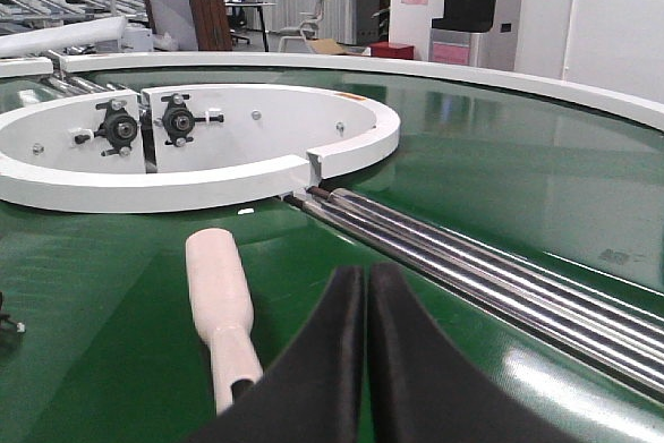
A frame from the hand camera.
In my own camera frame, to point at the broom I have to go down.
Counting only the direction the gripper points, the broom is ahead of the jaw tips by 198 mm.
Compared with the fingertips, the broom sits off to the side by 87 mm left.
